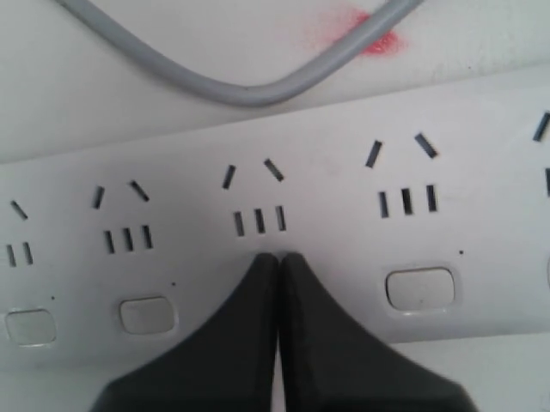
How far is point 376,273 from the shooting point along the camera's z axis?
0.12 meters

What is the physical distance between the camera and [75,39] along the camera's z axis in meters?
0.14

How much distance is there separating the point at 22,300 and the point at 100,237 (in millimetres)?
35

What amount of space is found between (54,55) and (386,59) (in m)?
0.11

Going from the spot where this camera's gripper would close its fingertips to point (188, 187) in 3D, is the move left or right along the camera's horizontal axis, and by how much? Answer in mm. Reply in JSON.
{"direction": "left", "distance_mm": 27}

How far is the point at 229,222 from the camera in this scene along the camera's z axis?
0.404ft

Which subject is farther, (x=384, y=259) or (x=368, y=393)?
(x=384, y=259)

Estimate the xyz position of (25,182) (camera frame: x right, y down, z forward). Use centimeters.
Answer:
(-7.6, -0.2, 13.0)

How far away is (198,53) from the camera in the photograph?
131 millimetres

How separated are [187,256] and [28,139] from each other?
7.0 centimetres

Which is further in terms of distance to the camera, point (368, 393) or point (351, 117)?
point (351, 117)

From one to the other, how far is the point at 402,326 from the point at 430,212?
0.03 meters

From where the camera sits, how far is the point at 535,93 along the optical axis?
108 mm

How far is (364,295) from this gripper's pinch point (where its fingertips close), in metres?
0.02

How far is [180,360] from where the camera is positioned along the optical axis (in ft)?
0.21

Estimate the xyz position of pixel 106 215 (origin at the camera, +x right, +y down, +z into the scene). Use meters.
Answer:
(-0.050, 0.008, 0.128)

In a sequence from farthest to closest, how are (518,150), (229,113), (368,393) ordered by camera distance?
(229,113)
(518,150)
(368,393)

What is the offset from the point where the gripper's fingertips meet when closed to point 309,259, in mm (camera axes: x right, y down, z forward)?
(9, -13, 1)

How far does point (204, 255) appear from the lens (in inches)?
4.94

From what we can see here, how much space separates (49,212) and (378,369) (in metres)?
0.11

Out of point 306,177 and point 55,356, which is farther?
point 55,356

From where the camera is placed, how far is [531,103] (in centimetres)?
10.9

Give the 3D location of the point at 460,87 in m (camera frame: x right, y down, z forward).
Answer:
(0.048, -0.026, 0.110)

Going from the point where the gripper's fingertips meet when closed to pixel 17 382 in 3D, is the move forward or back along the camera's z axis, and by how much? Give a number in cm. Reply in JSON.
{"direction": "forward", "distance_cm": 3.5}

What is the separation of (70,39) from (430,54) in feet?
0.37

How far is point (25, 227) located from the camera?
132 mm

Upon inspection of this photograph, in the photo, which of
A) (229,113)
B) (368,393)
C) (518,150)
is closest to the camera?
(368,393)
